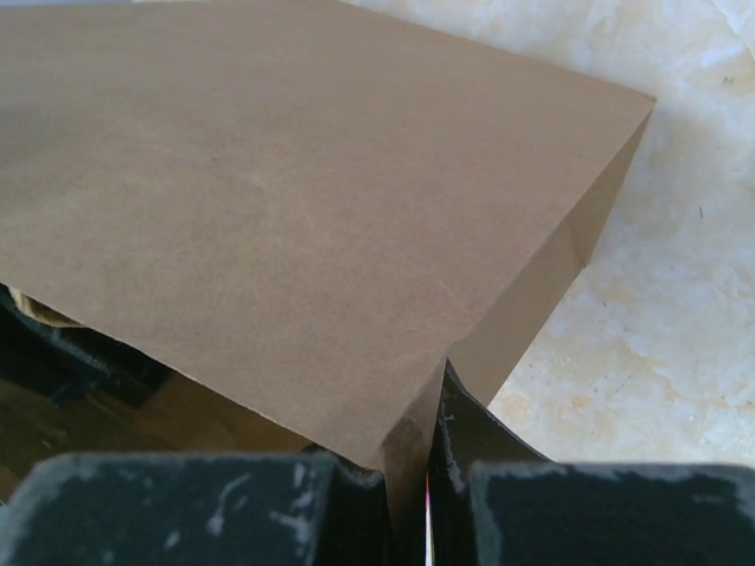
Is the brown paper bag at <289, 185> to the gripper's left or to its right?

Left.

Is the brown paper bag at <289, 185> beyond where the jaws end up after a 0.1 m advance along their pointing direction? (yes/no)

No.

